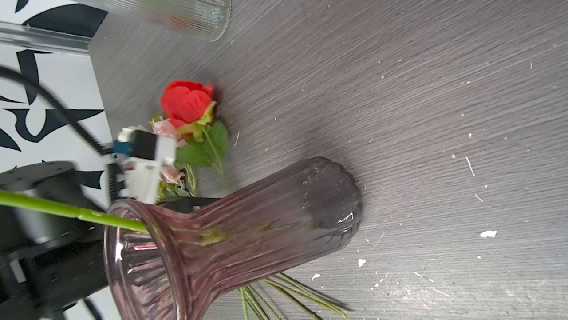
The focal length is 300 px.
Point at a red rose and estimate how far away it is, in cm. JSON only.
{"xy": [187, 98], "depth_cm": 41.8}
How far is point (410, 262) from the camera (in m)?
0.306
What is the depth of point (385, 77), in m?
0.291
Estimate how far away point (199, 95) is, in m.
0.418
